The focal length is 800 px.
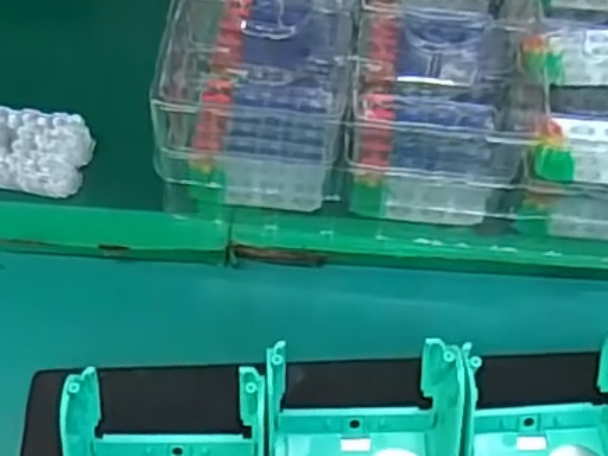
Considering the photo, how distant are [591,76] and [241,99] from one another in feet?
0.579

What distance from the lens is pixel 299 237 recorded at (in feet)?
1.307

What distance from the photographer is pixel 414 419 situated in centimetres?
35.1

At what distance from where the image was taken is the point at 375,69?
1.365 ft

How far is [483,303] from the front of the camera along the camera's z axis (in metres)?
0.433

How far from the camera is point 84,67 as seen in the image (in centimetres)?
58.9

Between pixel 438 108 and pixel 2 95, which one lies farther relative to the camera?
pixel 2 95

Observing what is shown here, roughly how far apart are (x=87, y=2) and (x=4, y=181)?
0.233 m

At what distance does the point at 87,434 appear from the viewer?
326 mm

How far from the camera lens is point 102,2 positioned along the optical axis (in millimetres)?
580

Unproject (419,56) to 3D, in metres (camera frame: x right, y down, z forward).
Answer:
(0.060, -0.090, 0.419)

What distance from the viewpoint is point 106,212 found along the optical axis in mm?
401

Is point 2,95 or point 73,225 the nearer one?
point 73,225

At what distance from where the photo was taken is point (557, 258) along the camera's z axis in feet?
1.305

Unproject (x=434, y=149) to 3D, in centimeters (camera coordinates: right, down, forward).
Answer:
(6.3, -3.8, 38.8)

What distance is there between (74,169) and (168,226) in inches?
2.15

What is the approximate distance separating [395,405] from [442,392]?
27 mm

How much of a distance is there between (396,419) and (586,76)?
19.7 centimetres

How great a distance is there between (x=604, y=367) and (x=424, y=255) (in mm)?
100

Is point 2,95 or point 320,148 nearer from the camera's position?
point 320,148

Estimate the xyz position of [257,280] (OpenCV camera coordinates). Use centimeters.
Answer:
(-2.5, 2.8, 42.6)
